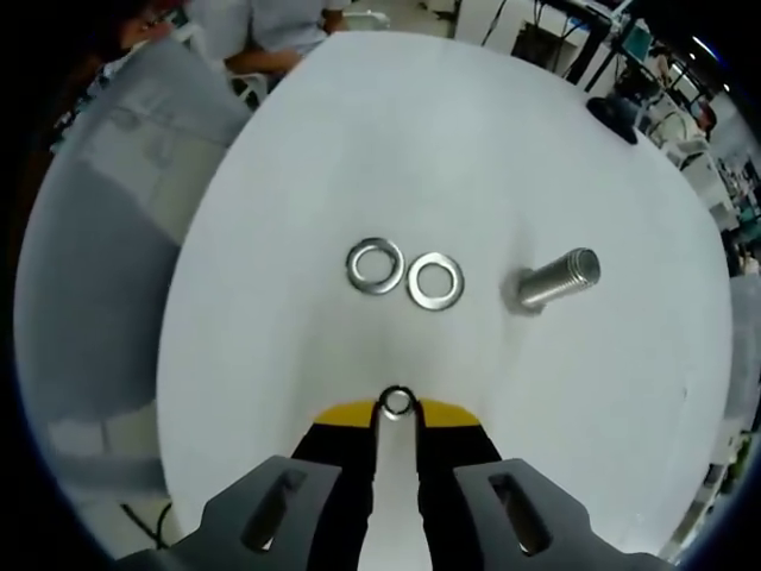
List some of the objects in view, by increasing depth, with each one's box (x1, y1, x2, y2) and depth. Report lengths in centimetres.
1. silver metal bolt: [517, 249, 600, 313]; 8.6 cm
2. silver metal washer: [408, 252, 465, 310]; 14.9 cm
3. silver metal washer: [346, 238, 405, 295]; 15.3 cm

